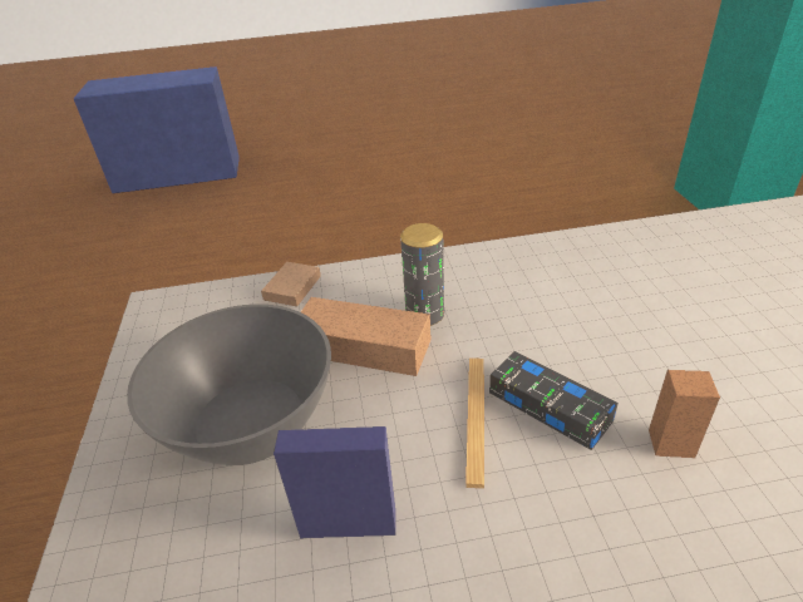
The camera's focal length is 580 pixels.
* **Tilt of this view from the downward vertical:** 52°
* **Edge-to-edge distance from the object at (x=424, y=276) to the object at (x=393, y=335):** 2.1 cm
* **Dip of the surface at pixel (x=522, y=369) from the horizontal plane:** 0°
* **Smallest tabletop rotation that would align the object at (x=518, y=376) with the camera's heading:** 45°
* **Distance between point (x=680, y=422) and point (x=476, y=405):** 20.9 cm
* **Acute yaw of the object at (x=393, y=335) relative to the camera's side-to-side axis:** 17°
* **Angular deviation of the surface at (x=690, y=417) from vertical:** 0°
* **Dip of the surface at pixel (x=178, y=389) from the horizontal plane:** 61°
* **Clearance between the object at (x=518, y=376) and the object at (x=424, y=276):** 12.5 cm
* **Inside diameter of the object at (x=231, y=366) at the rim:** 20.3 cm
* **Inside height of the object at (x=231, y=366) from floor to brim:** 8.3 cm
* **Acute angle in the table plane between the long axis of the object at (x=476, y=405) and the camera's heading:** 9°
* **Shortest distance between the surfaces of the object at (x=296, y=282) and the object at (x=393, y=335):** 4.8 cm
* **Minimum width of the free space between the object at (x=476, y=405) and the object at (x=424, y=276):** 8.1 cm
